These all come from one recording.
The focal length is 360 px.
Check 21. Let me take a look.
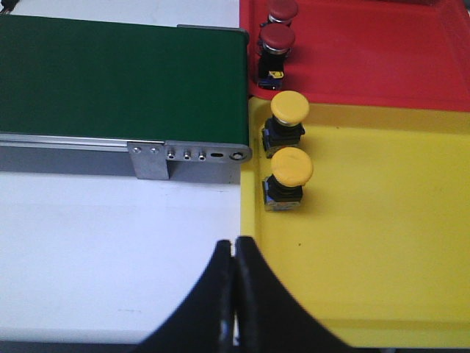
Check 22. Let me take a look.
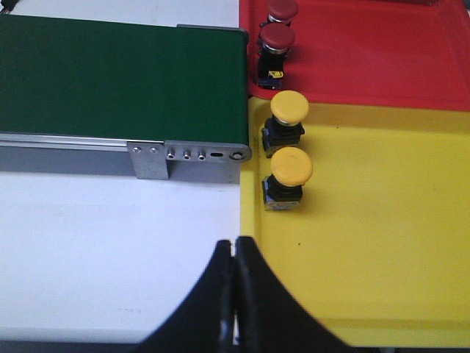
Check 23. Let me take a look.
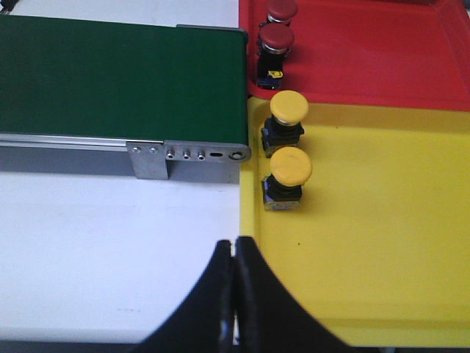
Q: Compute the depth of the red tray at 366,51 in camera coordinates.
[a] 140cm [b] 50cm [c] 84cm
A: b
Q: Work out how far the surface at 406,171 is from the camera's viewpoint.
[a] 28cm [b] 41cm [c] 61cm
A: b
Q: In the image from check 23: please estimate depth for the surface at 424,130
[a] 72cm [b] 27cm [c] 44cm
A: c
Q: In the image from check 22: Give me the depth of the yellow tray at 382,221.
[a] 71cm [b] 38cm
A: b
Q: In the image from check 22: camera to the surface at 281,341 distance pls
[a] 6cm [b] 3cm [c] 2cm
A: a
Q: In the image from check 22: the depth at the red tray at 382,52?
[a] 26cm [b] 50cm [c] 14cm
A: b
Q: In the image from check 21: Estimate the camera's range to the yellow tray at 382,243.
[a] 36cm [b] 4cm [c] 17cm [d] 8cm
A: a
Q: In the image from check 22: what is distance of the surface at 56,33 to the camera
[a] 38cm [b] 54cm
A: a
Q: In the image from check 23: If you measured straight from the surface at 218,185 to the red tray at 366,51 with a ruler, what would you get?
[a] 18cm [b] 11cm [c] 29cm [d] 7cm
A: c
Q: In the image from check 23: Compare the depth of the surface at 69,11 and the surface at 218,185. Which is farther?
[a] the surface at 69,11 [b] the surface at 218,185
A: a
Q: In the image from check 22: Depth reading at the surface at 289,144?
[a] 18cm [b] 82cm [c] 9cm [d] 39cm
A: d
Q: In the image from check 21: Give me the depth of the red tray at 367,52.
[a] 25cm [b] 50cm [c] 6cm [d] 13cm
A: b
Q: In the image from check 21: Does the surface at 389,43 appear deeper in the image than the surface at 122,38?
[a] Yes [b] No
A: a
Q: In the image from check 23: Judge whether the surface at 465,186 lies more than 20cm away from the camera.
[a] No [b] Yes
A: b
